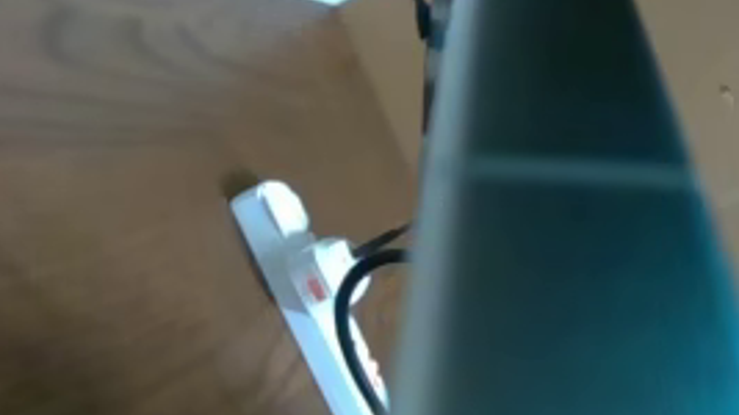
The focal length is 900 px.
- Need depth of pixel [292, 255] from the camera. (Unit: mm) Use a full sentence.
- The z-distance from the camera to pixel [292, 255] is 653 millimetres.
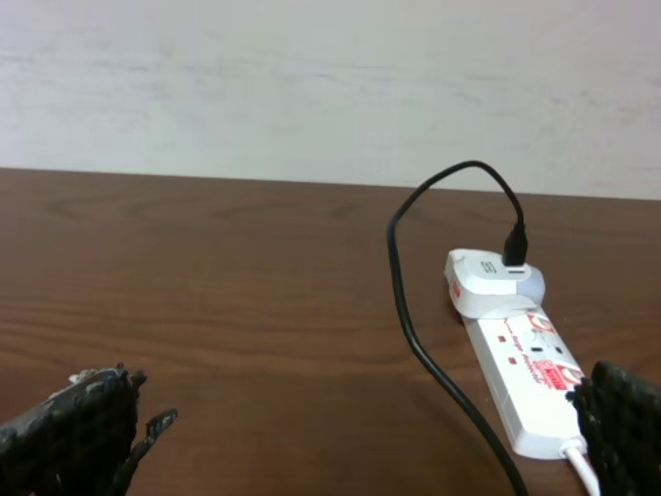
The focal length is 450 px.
- Need depth of pixel [467, 137] from the camera. (Unit: mm) Use a full sentence.
- The z-distance from the camera to pixel [467, 137] is 595 millimetres.
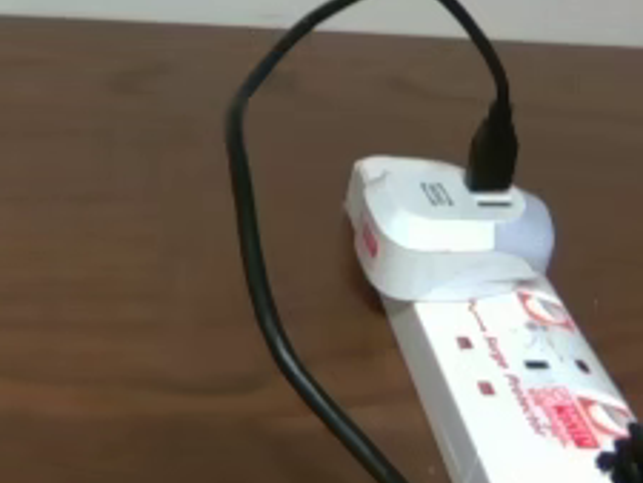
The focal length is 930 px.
- Need depth of pixel [152, 332] from the camera. (Unit: mm) Use a full sentence.
- The z-distance from the camera to pixel [152, 332] is 365 millimetres.
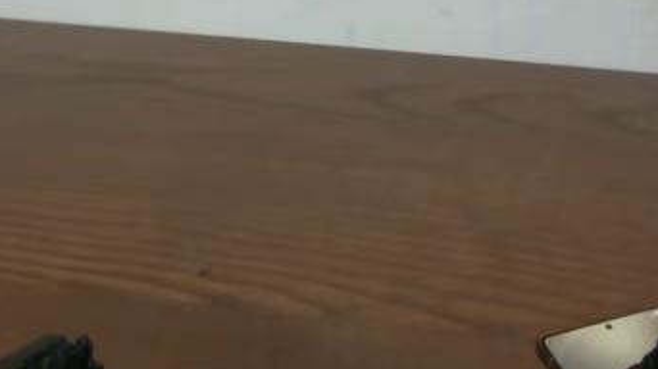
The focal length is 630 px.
- Need depth of pixel [599, 91] from the camera. (Unit: mm) Use a full sentence.
- The z-distance from the camera to pixel [599, 91] is 546 millimetres.
